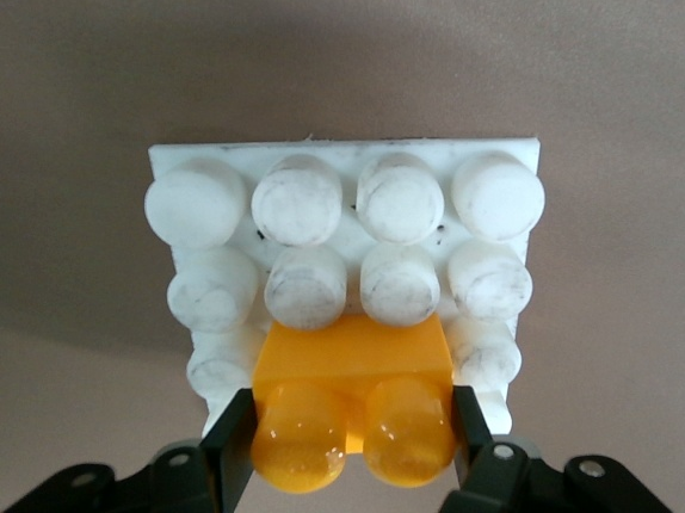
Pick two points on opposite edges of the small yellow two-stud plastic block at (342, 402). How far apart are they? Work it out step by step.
Real size ≈ 6.0 cm
Endpoints: (256, 406), (449, 399)
Size in the image = √((449 − 256)² + (406 − 399)²) = 193 px
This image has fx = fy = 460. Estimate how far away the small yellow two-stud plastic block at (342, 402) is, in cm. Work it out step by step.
Distance = focal length × real size ÷ size in the image = 460 × 6.0 ÷ 193 = 14.3 cm
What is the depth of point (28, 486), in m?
0.217
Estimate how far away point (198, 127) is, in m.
0.153
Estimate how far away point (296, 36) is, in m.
0.143
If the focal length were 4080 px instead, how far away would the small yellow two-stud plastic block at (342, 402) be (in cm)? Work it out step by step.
Distance = focal length × real size ÷ size in the image = 4080 × 6.0 ÷ 193 = 126.8 cm
